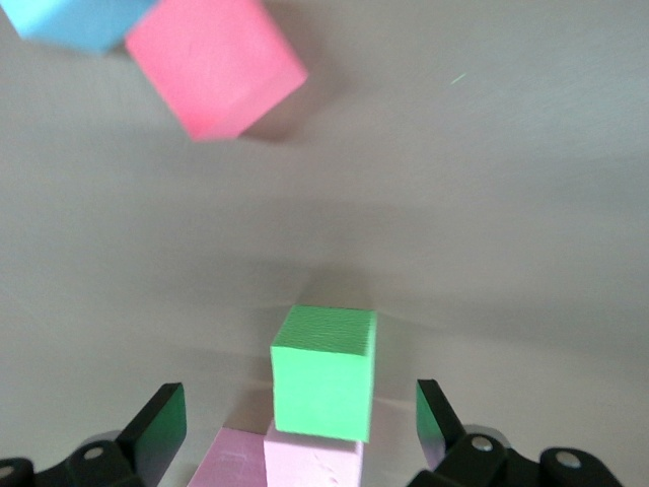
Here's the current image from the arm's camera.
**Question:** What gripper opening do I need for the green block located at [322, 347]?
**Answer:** 0.060 m

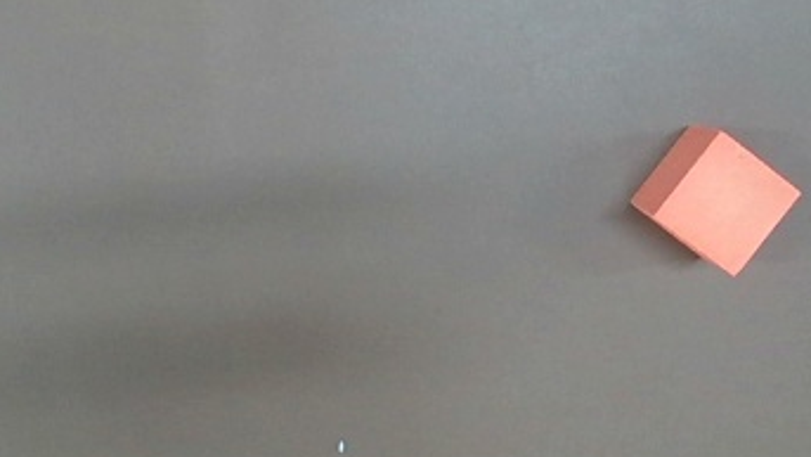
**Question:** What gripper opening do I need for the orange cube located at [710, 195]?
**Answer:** 0.073 m

